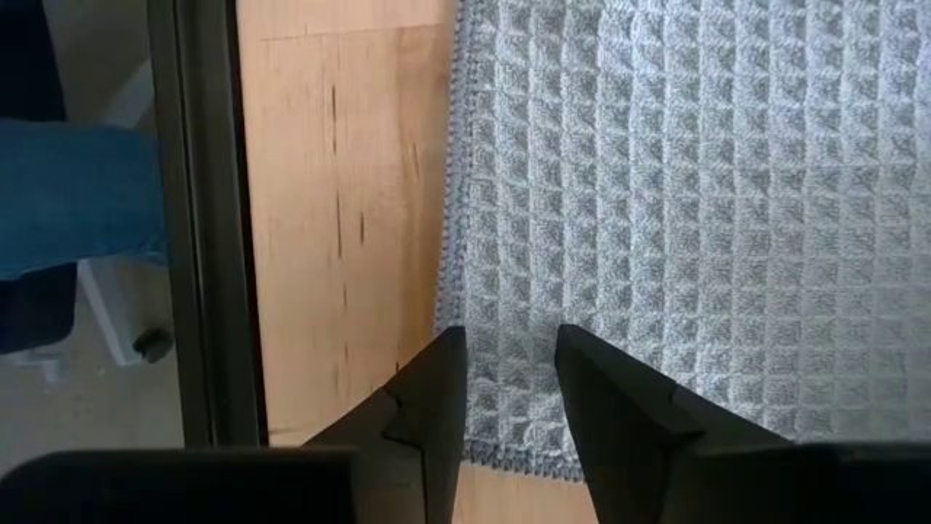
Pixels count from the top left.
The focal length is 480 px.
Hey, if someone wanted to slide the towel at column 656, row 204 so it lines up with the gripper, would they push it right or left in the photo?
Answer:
left
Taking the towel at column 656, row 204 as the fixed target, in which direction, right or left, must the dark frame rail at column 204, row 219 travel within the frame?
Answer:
right
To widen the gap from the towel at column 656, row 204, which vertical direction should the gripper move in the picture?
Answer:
down
